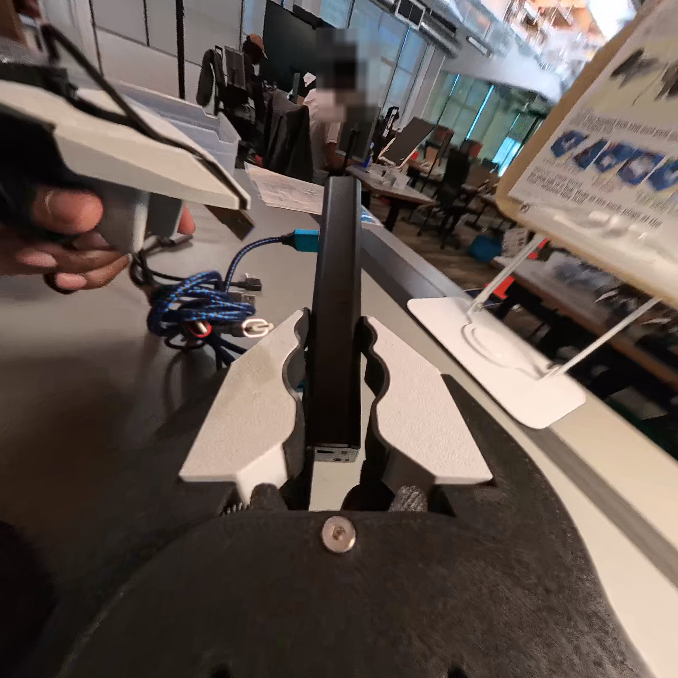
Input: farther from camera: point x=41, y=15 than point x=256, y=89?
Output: No
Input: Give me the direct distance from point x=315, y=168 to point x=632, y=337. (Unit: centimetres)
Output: 214.3 cm
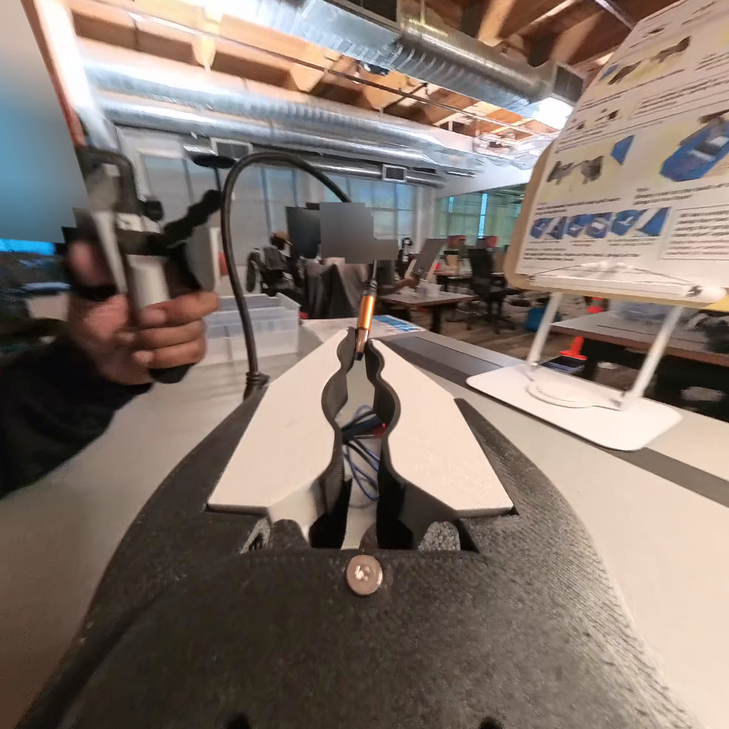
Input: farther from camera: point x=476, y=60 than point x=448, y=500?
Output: Yes
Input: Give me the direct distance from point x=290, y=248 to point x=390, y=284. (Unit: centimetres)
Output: 318.8 cm
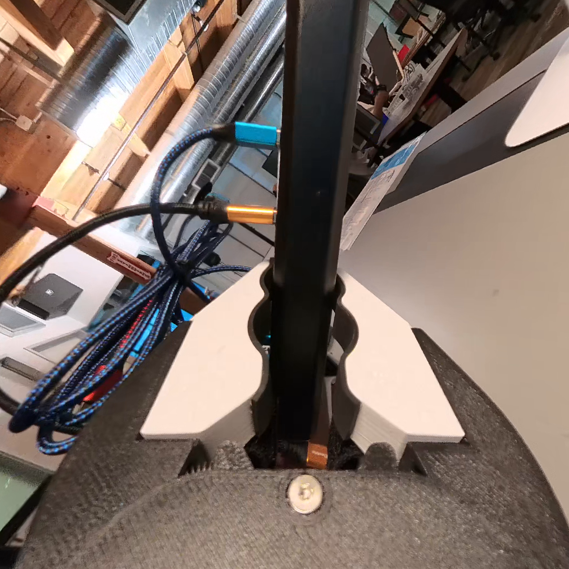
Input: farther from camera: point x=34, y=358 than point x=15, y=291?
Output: No
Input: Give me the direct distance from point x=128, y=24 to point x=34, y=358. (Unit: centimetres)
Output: 300.8 cm
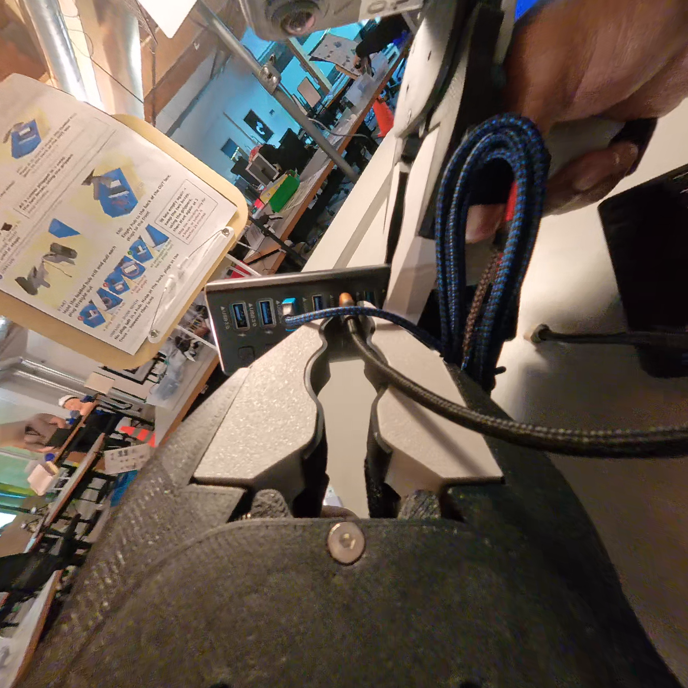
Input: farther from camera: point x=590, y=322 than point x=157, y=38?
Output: No
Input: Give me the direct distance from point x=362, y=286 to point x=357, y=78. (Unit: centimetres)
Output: 273.0 cm
